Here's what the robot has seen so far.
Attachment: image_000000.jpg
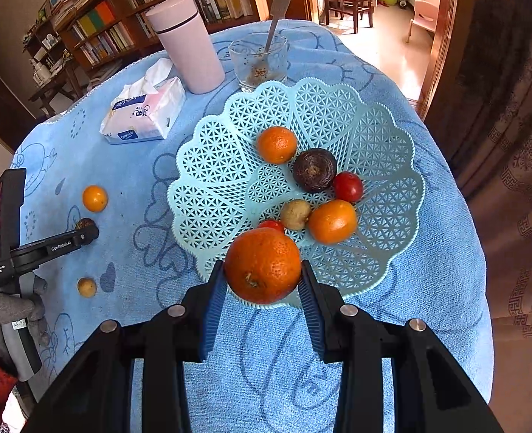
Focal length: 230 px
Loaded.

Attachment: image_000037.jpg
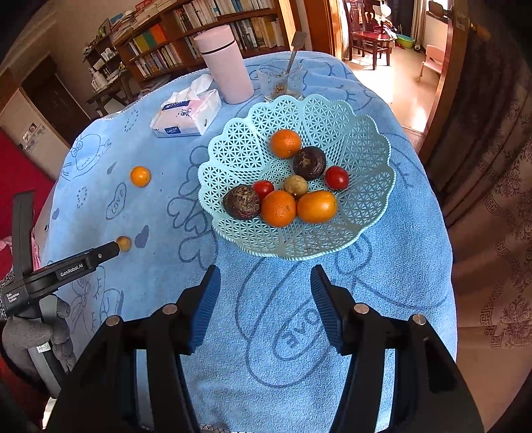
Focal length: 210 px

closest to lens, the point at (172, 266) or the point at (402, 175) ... The point at (402, 175).
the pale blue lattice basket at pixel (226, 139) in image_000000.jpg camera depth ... 0.233 meters.
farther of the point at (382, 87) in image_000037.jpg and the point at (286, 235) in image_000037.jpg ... The point at (382, 87) in image_000037.jpg.
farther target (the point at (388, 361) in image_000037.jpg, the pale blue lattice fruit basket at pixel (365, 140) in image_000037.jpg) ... The pale blue lattice fruit basket at pixel (365, 140) in image_000037.jpg.
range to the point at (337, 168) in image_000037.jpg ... 0.213 meters.
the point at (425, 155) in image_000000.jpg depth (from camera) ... 0.189 meters.
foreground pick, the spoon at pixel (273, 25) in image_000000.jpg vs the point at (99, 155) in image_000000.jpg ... The spoon at pixel (273, 25) in image_000000.jpg.
